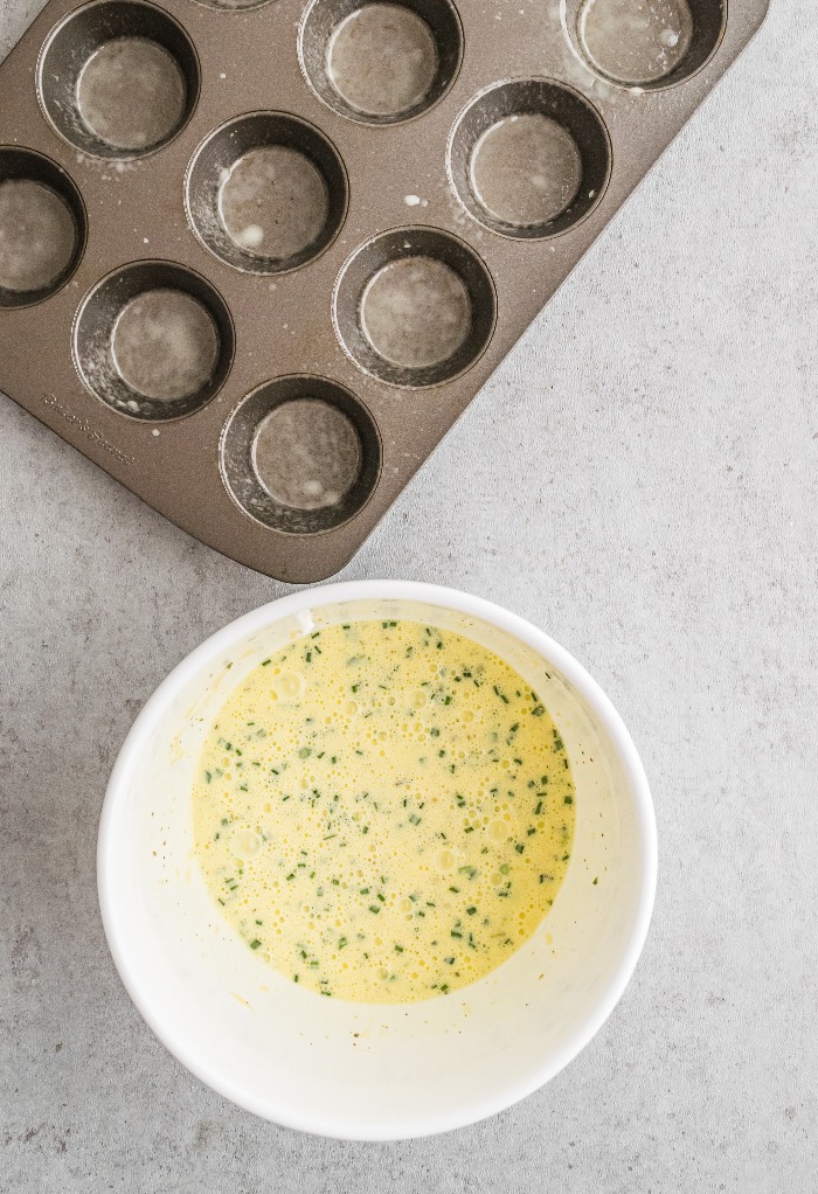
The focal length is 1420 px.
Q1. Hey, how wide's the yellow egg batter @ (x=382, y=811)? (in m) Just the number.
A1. 0.165

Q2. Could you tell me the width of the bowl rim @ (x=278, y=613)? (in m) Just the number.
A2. 0.219

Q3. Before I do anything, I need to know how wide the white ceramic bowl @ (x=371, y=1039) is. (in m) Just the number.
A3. 0.225

